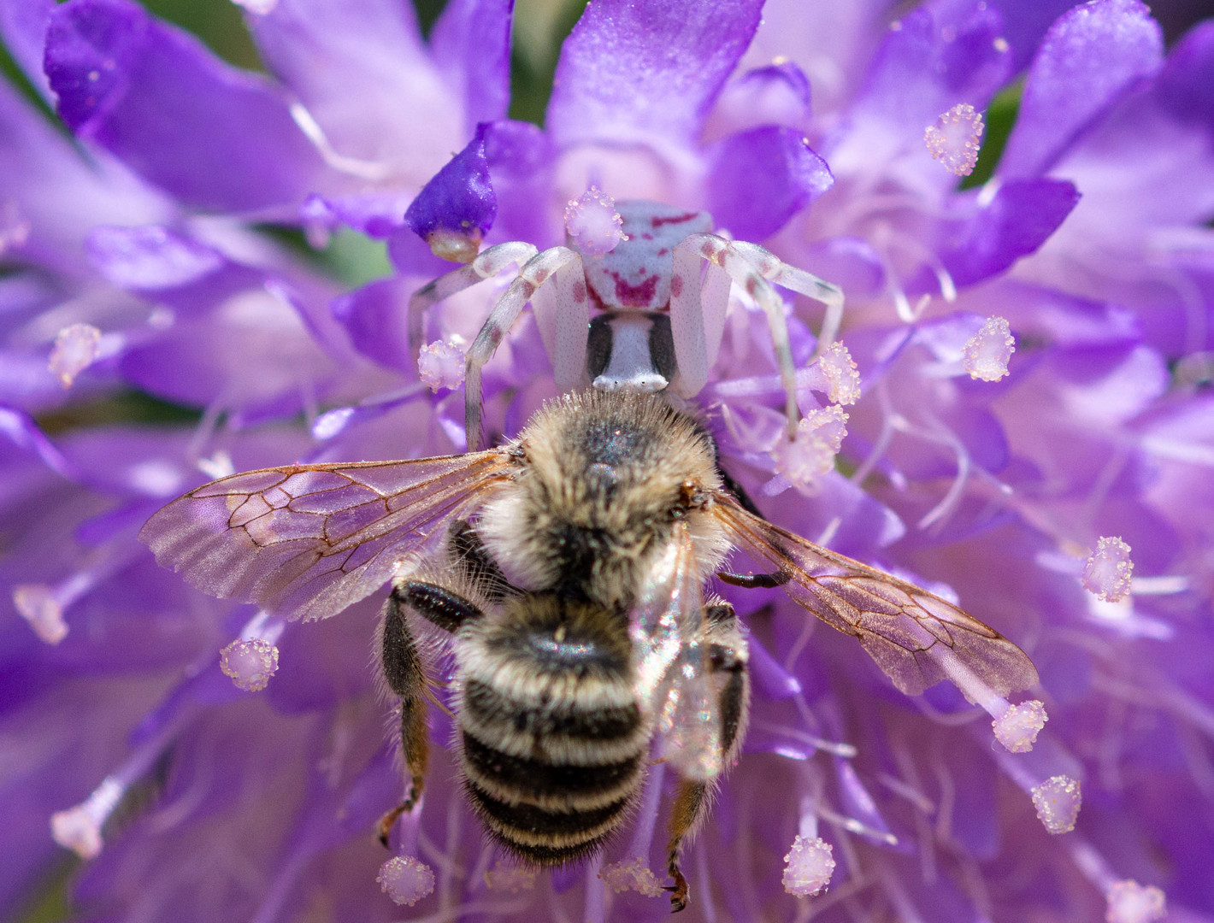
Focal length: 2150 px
Q1. How far off is the bee @ (560, 608) from whoever took this picture? No need to be exact.
A1. 0.04m

Q2. what depth is the crab spider @ (632, 304) at
No need to be exact.
A2. 0.04m

Q3. So how far away from us is the point at (241, 780) in this picture? No need to be exact.
A3. 0.05m

